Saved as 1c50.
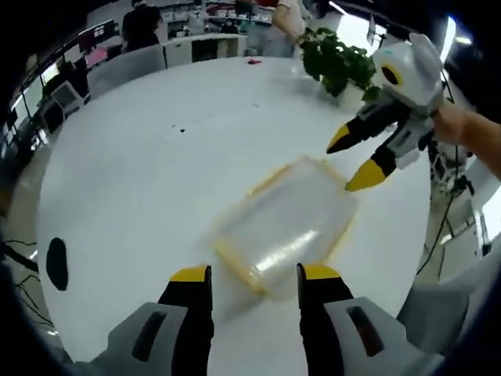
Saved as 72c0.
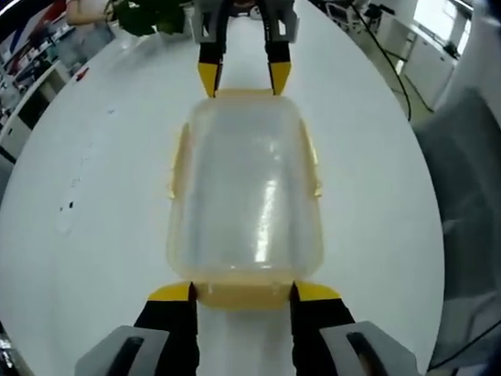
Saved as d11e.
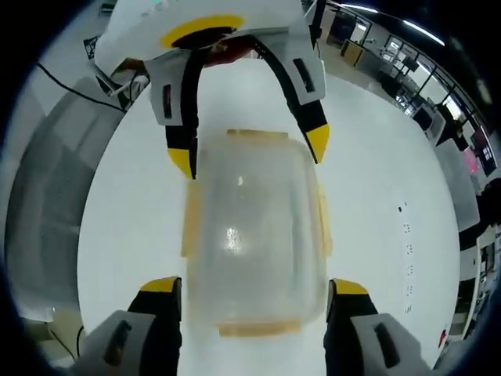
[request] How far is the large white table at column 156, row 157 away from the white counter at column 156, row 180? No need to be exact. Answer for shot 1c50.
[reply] 58 mm
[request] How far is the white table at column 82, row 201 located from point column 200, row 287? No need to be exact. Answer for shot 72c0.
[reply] 258 mm
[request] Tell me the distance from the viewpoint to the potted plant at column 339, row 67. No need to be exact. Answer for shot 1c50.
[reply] 390 mm
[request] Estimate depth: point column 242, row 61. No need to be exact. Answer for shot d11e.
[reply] 374 mm
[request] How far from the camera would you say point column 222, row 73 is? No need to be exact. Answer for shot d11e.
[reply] 333 mm
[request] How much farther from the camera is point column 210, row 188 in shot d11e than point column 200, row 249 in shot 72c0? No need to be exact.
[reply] 31 mm
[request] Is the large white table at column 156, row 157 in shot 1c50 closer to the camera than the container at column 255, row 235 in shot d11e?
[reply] no
